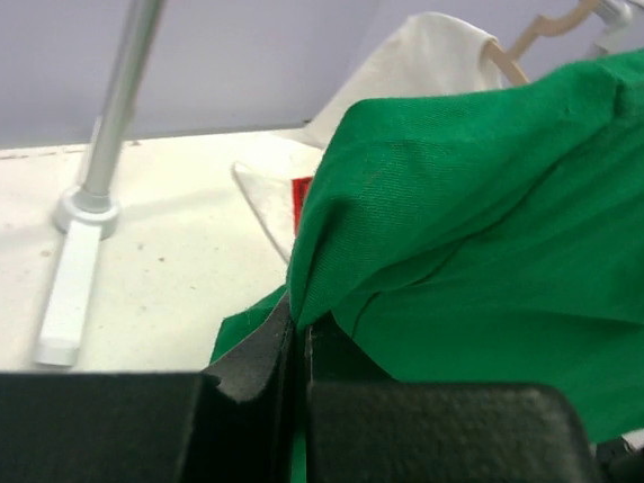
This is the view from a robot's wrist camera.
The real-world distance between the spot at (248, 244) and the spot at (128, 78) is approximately 248 mm.
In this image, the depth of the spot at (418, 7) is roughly 835 mm.
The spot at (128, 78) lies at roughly 369 mm from the camera.
